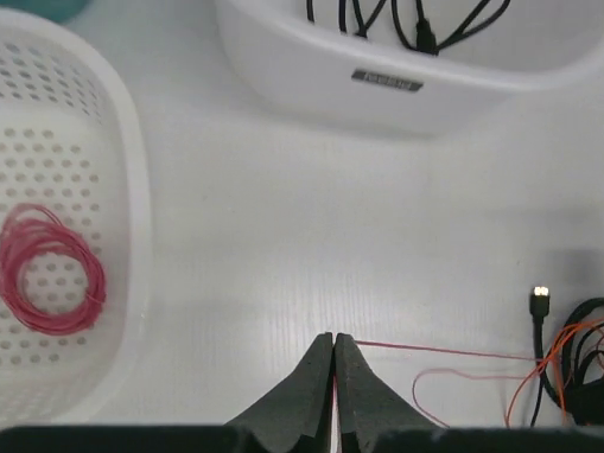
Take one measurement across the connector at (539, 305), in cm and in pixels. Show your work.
Actual span ≈ 3.1 cm
Endpoints: (539, 286), (539, 320)
Apparent span = 320 - 286 = 34 px
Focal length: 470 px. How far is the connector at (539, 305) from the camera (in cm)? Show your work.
Distance = focal length · actual span / apparent span = 470 · 3.1 / 34 = 42.9 cm
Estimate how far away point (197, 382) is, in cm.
35.4
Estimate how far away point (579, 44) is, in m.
0.29
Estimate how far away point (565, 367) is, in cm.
41.4
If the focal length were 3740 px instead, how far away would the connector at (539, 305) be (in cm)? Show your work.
Distance = focal length · actual span / apparent span = 3740 · 3.1 / 34 = 341.0 cm
